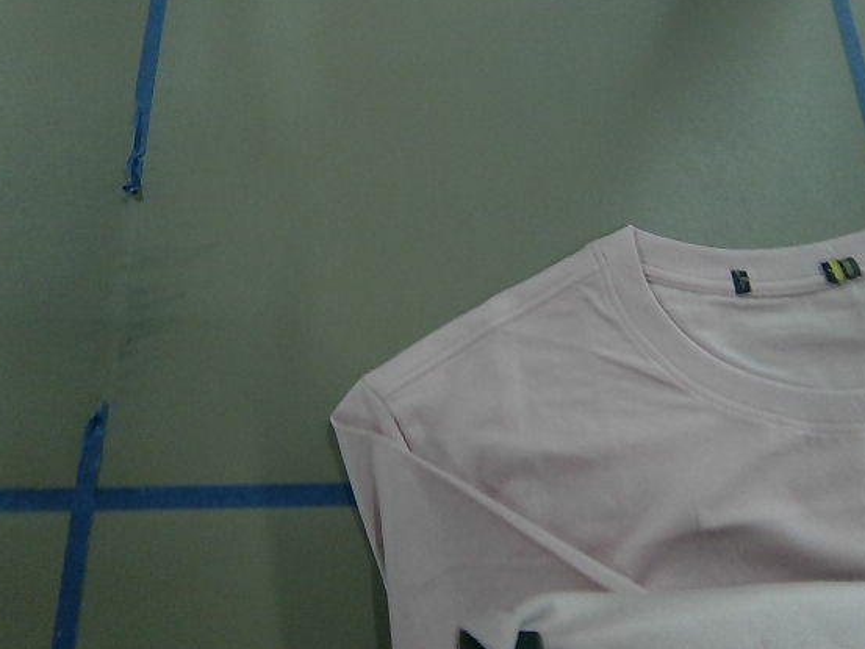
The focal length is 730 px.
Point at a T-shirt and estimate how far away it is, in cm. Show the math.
Position in the image: (667, 415)
Opposite edges: (629, 225), (680, 589)
Span in pixels = sqrt((680 - 629)^2 + (589 - 225)^2) = 368 px
Physical span: about 17.1 cm
Depth = focal length * physical span / span in pixels = 730 * 17.1 / 368 = 33.9 cm
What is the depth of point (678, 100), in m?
0.398
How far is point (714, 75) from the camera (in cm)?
40.4
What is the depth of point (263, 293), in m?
0.358
